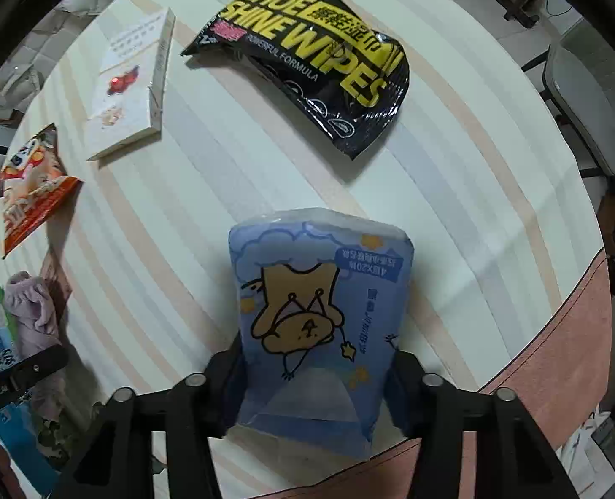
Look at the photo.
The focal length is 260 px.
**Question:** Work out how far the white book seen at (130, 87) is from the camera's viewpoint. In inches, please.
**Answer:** 4.0 in

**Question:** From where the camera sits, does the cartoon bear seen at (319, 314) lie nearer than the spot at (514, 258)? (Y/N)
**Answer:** Y

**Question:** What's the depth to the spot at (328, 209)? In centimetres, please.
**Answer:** 10.6 cm

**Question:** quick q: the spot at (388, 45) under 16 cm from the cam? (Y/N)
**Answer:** Y

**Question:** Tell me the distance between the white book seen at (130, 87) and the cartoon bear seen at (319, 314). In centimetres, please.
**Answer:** 16.0 cm

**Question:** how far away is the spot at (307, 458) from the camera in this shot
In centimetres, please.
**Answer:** 12.9 cm

